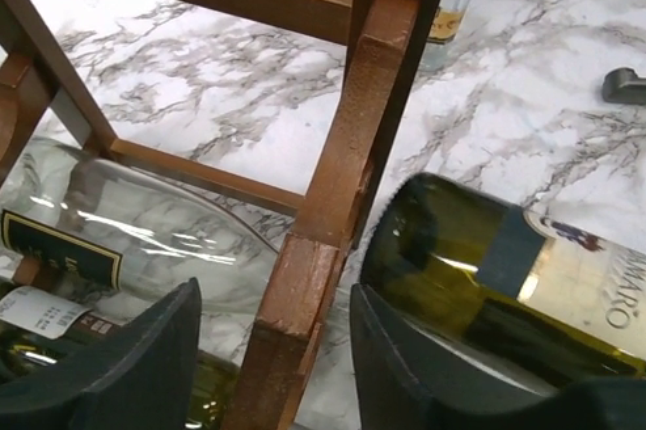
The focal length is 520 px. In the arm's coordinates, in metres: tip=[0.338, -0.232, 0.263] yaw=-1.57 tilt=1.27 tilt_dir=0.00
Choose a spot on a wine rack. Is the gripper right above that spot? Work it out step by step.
Wine rack: pixel (379, 15)
Spot straight below the gripper: (274, 295)
Gap right in the image ≈ 0.033 m
Gap up in the image ≈ 0.089 m
Image right, in the arm's axes = (cos(yaw), sin(yaw)) = (cos(-1.57), sin(-1.57)) = (0.001, -1.000)
Image up, in the arm's axes = (-sin(yaw), cos(yaw)) = (1.000, 0.001)
Move = gap right × image right + gap up × image up = 0.033 × (0.001, -1.000) + 0.089 × (1.000, 0.001) = (0.089, -0.033) m
Goal = tip + move = (0.338, -0.232) + (0.089, -0.033) = (0.427, -0.265) m
Length of the move = √(0.089² + (-0.033)²) = 0.095 m
Lined up (within 0.02 m)? 0.095 ≥ 0.02, so no
